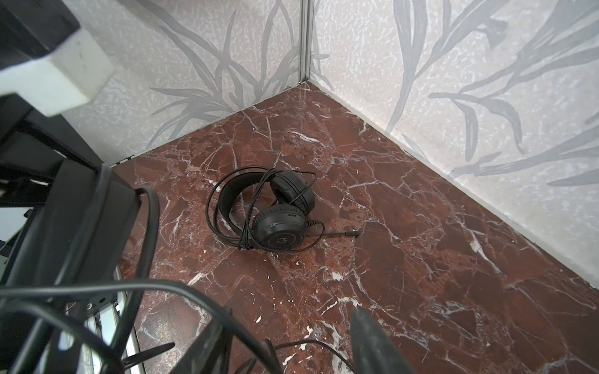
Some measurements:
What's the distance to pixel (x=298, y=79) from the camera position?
~87.5 cm
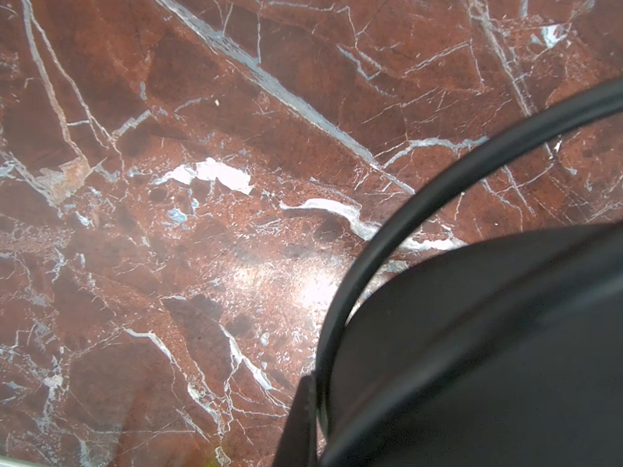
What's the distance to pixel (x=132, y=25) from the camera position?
~15.7 cm
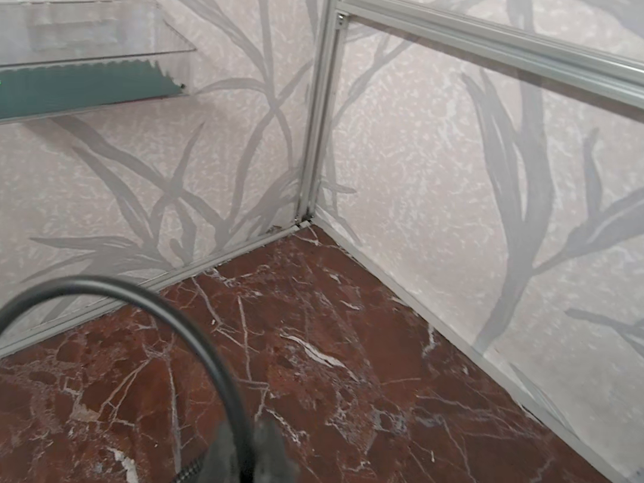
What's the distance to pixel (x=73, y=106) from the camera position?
~35.7 cm
